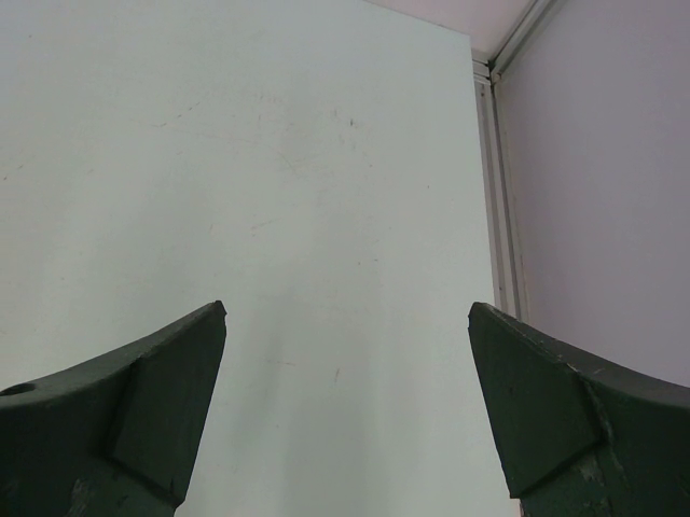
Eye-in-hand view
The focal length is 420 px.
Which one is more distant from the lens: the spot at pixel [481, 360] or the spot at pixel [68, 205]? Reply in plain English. Of the spot at pixel [481, 360] and the spot at pixel [68, 205], the more distant from the viewpoint is the spot at pixel [68, 205].
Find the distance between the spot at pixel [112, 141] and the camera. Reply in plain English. In camera coordinates, the spot at pixel [112, 141] has a depth of 39.4 centimeters.
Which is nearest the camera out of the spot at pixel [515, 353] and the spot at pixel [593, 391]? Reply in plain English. In the depth comparison of the spot at pixel [515, 353] and the spot at pixel [593, 391], the closer one is the spot at pixel [593, 391].
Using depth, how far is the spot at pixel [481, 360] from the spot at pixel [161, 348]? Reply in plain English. In the real scene, the spot at pixel [481, 360] and the spot at pixel [161, 348] are separated by 9.5 centimeters, point to point.
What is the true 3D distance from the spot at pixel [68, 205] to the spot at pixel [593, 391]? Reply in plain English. Taking depth into account, the spot at pixel [68, 205] and the spot at pixel [593, 391] are 40.9 centimeters apart.
